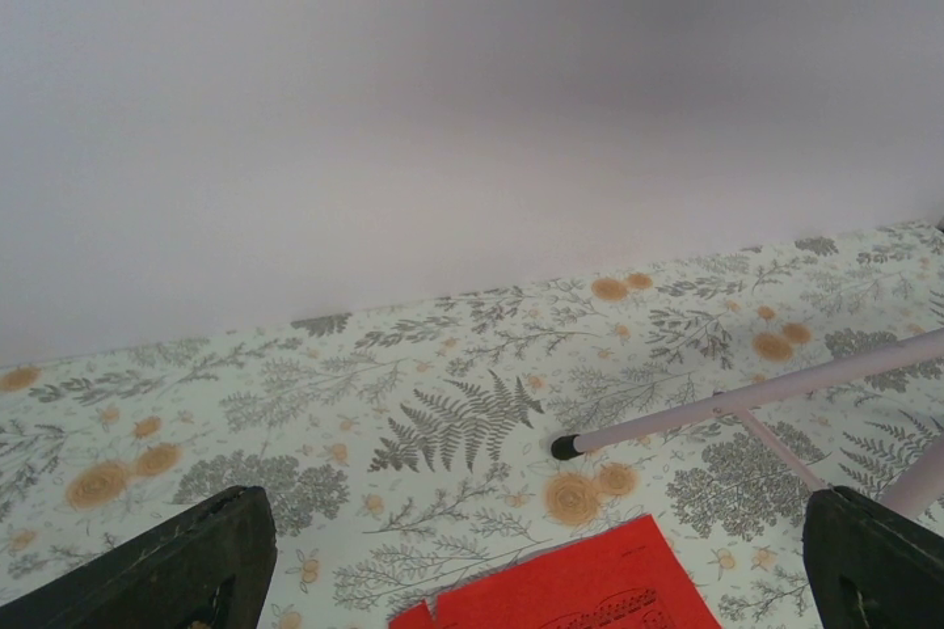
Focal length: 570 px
Q1. Are the fingers to the right of the red page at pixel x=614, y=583?
A1. no

Q2. Will the fingertips stop short of the red page if the gripper is pushed forward 4 inches?
A2. yes

